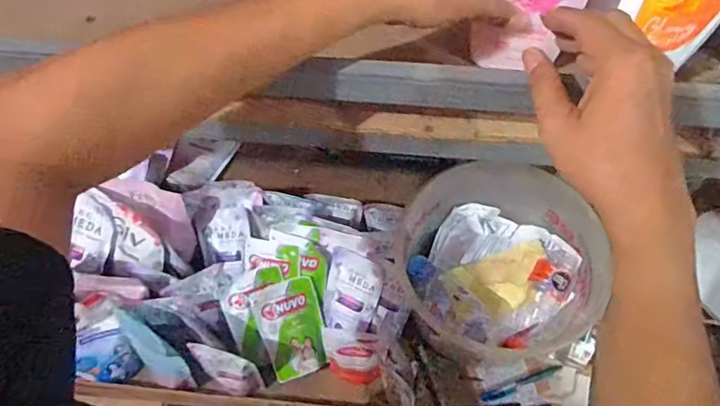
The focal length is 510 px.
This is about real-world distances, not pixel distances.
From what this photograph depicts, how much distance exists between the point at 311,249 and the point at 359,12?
45.6 cm

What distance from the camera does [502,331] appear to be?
2.299ft

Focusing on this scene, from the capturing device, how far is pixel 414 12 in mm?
360

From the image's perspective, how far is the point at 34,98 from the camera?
263 mm

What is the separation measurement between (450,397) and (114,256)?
541mm

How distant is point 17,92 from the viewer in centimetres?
26.5

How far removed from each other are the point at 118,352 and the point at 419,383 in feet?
1.42

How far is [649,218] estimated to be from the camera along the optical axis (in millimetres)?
297

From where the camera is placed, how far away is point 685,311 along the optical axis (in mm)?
318

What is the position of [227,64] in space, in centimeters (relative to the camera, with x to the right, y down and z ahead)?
(-8.3, -8.6, 31.7)

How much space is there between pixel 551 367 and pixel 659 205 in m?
0.52

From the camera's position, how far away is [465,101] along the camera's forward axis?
400mm

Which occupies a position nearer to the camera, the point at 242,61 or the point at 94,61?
the point at 94,61

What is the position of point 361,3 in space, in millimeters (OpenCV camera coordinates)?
(1, -135, 345)

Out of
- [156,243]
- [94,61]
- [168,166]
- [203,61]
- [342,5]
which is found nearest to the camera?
[94,61]

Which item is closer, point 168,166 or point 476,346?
point 476,346

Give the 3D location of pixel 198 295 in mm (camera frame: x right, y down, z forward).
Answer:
(-227, 129, 716)

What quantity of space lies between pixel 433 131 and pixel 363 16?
0.13 meters

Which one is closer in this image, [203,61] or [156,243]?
[203,61]

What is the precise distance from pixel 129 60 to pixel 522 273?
1.987 ft

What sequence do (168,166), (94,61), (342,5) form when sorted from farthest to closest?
1. (168,166)
2. (342,5)
3. (94,61)

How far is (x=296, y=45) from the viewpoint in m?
0.34

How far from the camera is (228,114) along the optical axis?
464 millimetres
